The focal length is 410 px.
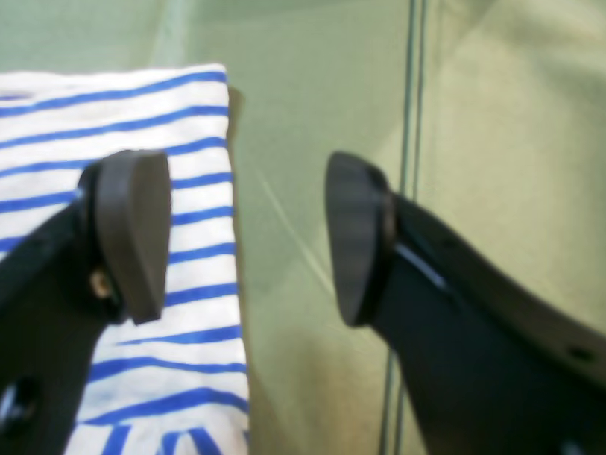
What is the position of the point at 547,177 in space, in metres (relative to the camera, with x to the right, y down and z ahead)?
(0.123, -0.026, 0.226)

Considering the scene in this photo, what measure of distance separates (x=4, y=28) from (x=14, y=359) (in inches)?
8.18

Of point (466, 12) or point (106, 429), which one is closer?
point (106, 429)

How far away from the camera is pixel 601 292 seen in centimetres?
21.3

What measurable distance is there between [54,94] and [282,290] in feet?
0.479

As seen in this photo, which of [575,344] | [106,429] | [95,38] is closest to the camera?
[575,344]

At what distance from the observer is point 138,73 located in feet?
0.643

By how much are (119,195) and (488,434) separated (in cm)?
7.6

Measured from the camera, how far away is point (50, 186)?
0.563 ft

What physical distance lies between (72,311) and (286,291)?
11.6 centimetres

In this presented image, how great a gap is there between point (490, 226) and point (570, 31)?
5.38 inches

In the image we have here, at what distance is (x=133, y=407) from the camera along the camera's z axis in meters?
0.157

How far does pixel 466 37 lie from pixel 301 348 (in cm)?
19.5

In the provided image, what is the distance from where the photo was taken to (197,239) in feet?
0.591

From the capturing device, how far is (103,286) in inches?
3.26

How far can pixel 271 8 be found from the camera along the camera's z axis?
0.223 m

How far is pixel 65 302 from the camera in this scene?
0.237 feet

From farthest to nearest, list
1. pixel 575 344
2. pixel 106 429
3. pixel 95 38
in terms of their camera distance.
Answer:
pixel 95 38 → pixel 106 429 → pixel 575 344

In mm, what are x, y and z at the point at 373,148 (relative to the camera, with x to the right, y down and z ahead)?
(34, -40, 212)

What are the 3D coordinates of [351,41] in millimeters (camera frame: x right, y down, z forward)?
(26, -103, 227)

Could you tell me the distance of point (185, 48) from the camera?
0.206 meters

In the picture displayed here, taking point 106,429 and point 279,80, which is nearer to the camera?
point 106,429
